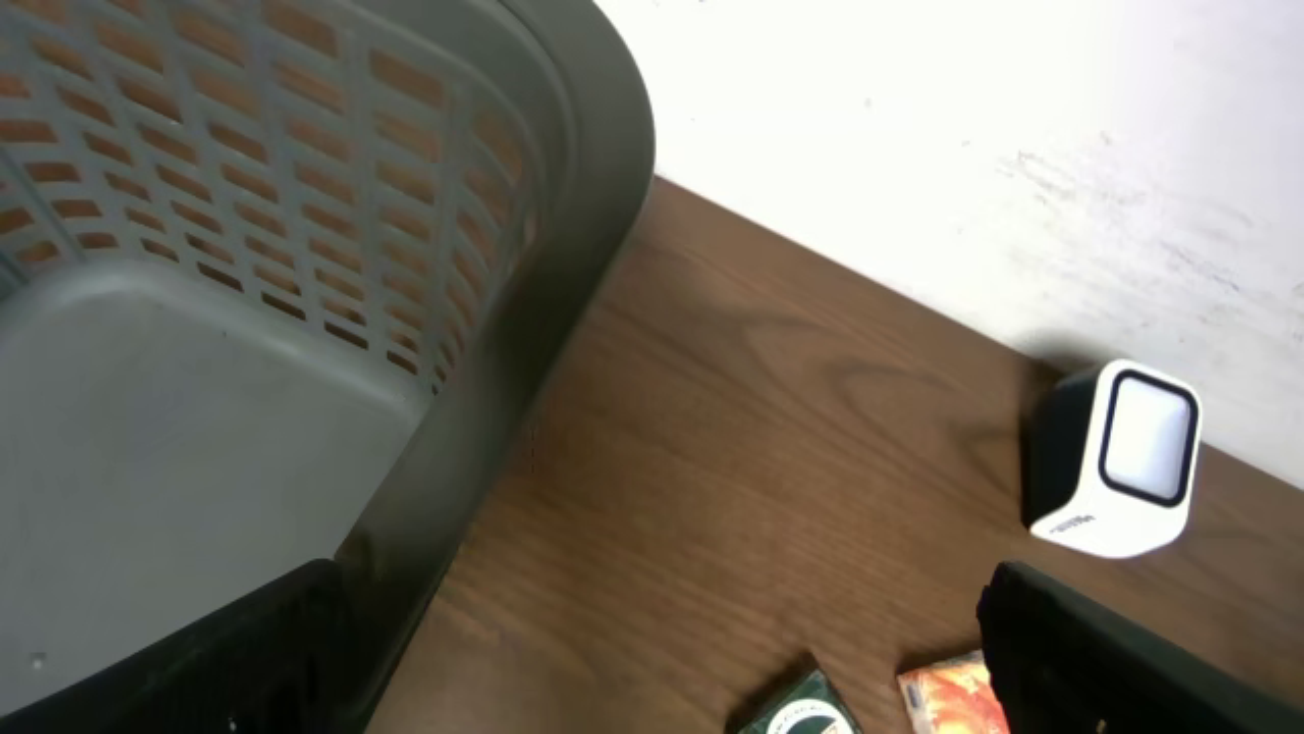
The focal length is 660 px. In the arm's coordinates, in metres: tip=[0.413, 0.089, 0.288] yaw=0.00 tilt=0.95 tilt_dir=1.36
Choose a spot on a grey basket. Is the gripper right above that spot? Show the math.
Grey basket: at (322, 182)
Going straight down, the gripper lands at: (488, 671)
Error right in the picture ≈ -0.096 m
Error up in the picture ≈ 0.163 m
Picture right, in the arm's axes = (cos(yaw), sin(yaw)) = (cos(0.00), sin(0.00)) = (1.000, 0.000)
Picture up, in the arm's axes = (-sin(yaw), cos(yaw)) = (0.000, 1.000)
Move = error right × picture right + error up × picture up = -0.096 × (1.000, 0.000) + 0.163 × (0.000, 1.000) = (-0.096, 0.163) m
Target = tip + move = (0.413, 0.089) + (-0.096, 0.163) = (0.317, 0.252) m
Length of the move = √((-0.096)² + 0.163²) = 0.189 m
Lined up (within 0.02 m)? 0.189 ≥ 0.02, so no
